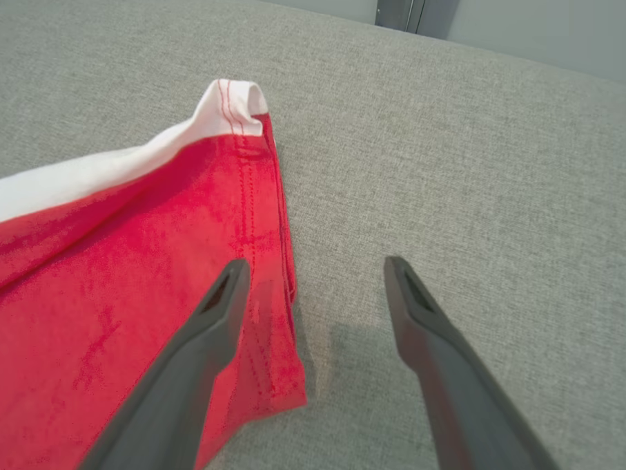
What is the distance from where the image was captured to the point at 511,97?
200 mm

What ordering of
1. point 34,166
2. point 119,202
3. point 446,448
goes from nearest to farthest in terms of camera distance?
point 446,448, point 119,202, point 34,166

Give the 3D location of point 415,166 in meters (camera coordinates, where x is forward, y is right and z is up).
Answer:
(0.178, 0.053, 0.035)

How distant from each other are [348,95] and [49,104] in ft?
0.577

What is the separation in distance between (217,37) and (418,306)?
21.3 centimetres

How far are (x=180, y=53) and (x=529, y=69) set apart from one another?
21.5 centimetres

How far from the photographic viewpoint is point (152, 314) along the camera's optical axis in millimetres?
144

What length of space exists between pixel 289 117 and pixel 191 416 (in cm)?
15.9

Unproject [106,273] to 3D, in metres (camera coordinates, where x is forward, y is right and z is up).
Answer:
(0.150, -0.093, -0.017)

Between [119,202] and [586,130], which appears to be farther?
[586,130]

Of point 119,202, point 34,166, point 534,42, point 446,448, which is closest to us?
point 446,448

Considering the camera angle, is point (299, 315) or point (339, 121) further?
point (339, 121)

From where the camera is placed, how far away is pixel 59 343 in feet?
0.458

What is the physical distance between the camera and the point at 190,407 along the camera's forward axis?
0.066 meters

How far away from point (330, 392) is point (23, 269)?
0.144 metres

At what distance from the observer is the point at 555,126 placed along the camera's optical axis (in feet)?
0.629

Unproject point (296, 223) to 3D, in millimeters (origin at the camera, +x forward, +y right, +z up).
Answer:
(166, -8, 6)

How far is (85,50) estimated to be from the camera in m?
0.209

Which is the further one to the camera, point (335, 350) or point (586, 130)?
point (586, 130)

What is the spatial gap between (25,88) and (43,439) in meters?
0.197

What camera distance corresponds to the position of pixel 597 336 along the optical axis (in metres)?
0.150

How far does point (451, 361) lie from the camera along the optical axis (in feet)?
0.233

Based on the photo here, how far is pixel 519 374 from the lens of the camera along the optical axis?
0.144m
